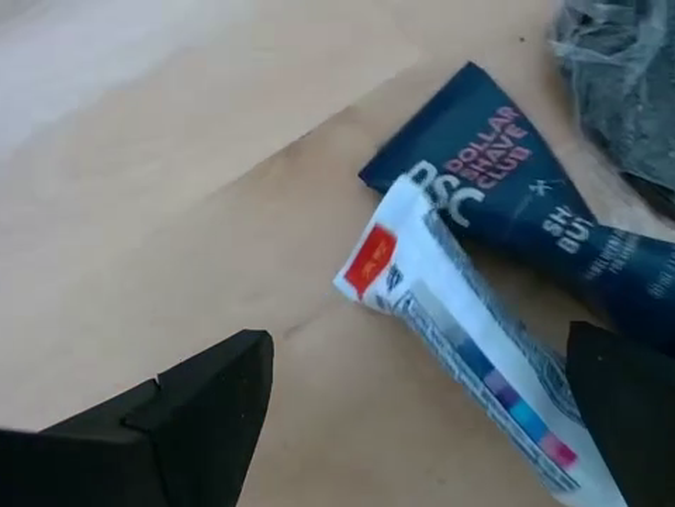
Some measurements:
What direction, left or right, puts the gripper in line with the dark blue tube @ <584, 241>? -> right
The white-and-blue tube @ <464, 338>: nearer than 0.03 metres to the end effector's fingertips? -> yes
